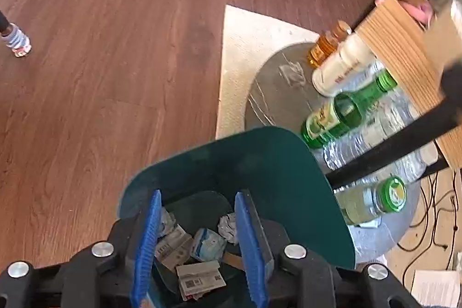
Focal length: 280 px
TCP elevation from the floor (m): 0.42
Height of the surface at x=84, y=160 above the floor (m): 0.00
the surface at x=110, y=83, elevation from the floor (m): 0.00
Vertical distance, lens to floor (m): 0.55
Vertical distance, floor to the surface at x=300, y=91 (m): 0.14
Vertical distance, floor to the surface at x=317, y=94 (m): 0.14
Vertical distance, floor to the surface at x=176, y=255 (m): 0.03
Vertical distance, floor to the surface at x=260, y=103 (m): 0.13
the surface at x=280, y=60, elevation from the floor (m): 0.14
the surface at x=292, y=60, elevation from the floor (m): 0.14
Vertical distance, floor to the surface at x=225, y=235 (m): 0.04
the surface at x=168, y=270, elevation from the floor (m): 0.02
